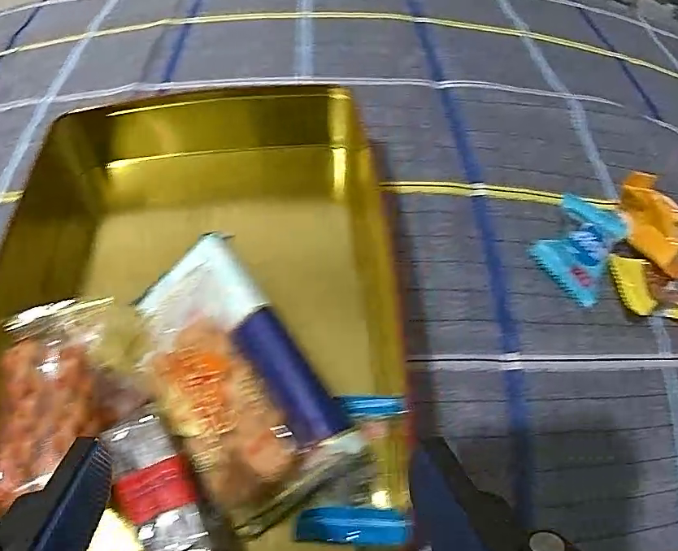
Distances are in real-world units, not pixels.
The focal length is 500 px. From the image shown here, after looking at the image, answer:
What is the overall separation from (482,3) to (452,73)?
159 millimetres

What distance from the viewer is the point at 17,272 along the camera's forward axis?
20.4 cm

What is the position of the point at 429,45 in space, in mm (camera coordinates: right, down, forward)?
(81, -192, 384)

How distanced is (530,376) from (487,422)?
33mm

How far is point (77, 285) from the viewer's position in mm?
243

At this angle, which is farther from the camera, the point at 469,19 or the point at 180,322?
the point at 469,19

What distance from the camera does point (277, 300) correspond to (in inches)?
9.62

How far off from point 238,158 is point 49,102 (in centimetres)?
18.7

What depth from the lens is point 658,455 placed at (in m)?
0.205

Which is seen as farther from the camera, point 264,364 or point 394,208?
point 394,208

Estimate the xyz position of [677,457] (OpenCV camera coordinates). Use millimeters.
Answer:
(180, 87, 204)

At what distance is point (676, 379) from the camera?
0.228 meters

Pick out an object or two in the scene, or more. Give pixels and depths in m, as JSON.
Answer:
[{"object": "gold tin", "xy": [180, 150], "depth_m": 0.291}]

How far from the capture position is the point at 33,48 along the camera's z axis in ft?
1.289

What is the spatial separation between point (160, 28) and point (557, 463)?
44.7cm

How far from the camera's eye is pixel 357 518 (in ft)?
0.567

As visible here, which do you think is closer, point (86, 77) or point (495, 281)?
point (495, 281)

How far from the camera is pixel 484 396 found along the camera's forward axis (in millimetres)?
219
